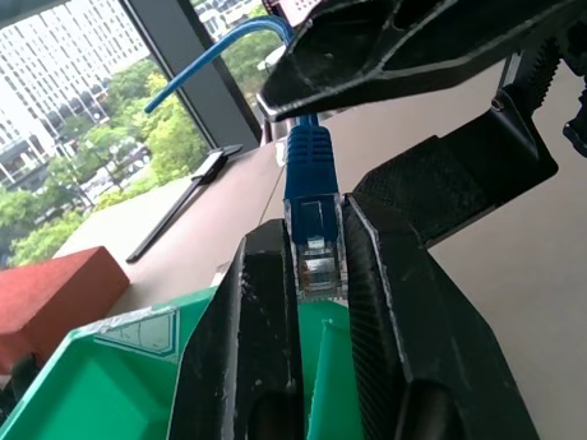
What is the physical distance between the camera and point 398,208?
14.5 cm

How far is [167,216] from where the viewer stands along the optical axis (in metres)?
0.65

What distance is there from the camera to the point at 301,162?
10.8 cm

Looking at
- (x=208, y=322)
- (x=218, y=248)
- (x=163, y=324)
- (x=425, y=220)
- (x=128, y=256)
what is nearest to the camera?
(x=208, y=322)

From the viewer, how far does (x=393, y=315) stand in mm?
65

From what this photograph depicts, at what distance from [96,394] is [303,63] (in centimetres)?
29.1

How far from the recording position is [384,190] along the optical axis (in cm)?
14.9

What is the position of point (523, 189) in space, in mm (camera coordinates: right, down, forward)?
(63, -8, 139)

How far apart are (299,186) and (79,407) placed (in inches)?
10.43

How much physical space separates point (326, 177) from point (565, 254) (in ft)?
0.73

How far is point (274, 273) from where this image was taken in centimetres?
7.4

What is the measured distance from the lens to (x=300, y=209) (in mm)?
101

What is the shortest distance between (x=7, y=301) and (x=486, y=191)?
1.760ft

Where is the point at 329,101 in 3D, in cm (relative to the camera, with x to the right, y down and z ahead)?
(0.6, -1.9, 8.2)

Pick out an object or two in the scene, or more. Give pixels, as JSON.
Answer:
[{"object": "blue cable", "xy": [310, 213]}]

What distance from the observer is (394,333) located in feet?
0.21

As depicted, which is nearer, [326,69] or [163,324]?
[326,69]

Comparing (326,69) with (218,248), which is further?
(218,248)
